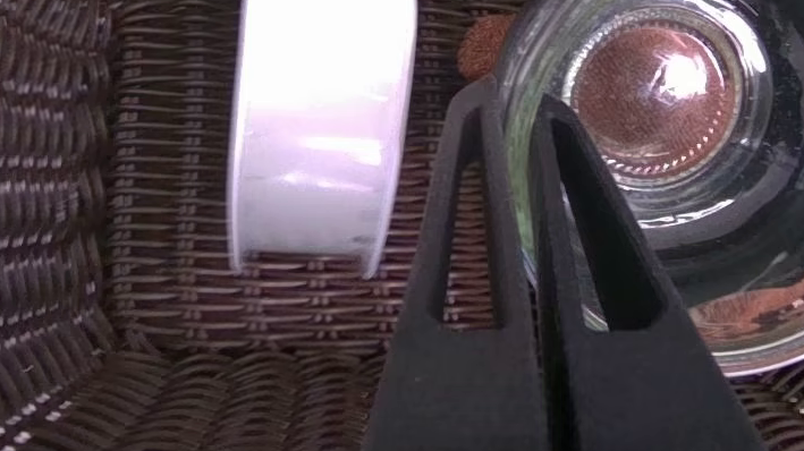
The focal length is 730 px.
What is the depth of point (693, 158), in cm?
19.7
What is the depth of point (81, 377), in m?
0.214
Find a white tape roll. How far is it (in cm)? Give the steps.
Position in the image: (321, 70)
Edge pixels: (236, 66), (411, 82)
Size in the image = sqrt((411 - 236)^2 + (82 - 66)^2) = 176 px
True size: about 3.9 cm
Distance from the camera = focal length * true size / size in the image = 730 * 3.9 / 176 = 16.2 cm
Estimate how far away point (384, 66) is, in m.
0.167
